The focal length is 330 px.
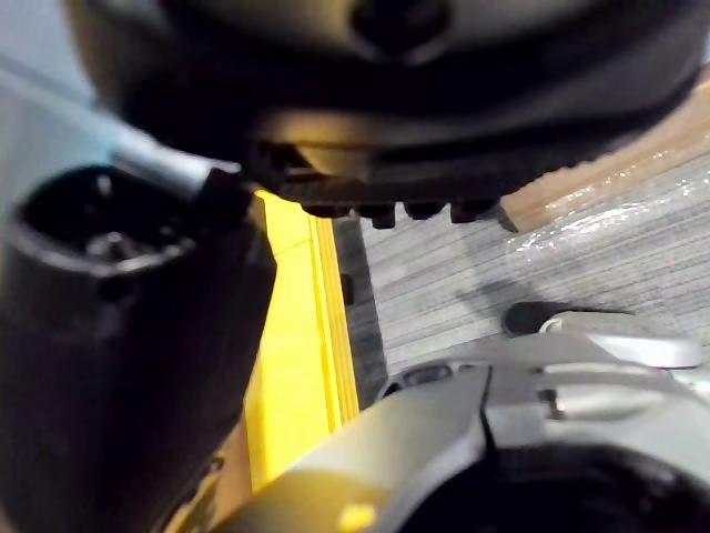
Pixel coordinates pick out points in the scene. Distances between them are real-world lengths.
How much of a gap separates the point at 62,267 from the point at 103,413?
0.81 inches

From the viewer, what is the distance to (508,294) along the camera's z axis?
0.596m

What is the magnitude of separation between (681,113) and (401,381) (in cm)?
61.1

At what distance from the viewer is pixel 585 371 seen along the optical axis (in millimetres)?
68

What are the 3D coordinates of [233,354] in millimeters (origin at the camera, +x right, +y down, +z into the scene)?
(-25, 16, 65)

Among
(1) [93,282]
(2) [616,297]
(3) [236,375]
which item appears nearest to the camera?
(1) [93,282]

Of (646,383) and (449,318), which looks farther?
(449,318)

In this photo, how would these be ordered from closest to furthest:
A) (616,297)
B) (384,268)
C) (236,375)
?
(236,375)
(616,297)
(384,268)

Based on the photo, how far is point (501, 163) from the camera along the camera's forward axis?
0.212 ft

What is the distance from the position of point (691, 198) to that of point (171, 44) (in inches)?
27.06

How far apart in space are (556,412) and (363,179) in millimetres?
58

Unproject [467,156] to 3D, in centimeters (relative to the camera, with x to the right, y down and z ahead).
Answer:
(1.9, -2.2, 6.1)

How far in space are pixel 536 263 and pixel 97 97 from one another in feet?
2.076

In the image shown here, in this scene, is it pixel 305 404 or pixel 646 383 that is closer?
pixel 646 383

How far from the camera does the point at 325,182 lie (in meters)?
0.073

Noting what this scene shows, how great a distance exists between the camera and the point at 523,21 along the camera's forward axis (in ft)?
0.133

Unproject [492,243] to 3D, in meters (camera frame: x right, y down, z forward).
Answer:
(0.238, -0.056, 0.624)

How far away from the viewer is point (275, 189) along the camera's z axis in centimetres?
7.2

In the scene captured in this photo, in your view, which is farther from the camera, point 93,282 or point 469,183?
point 469,183

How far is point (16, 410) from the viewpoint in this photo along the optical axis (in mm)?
47

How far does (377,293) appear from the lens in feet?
2.366

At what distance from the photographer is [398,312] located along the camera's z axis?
2.281 feet

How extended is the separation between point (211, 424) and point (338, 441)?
0.080 ft
